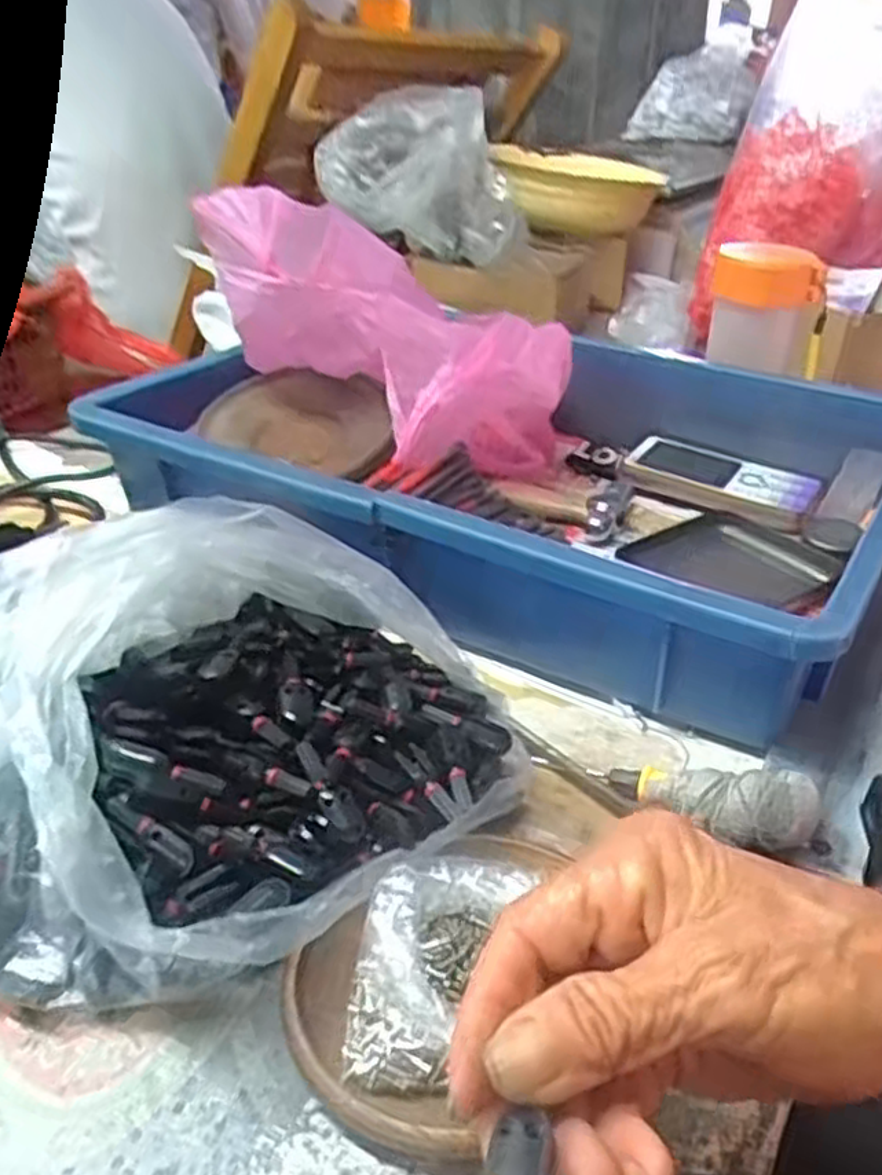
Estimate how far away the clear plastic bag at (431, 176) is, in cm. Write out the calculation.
Opposite edges: (315, 179), (503, 179)
Physical span ≈ 16.7 cm
Span in the image = 503 - 315 = 188 px
Focal length ≈ 900 px
Distance = focal length · physical span / span in the image = 900 · 16.7 / 188 = 79.9 cm
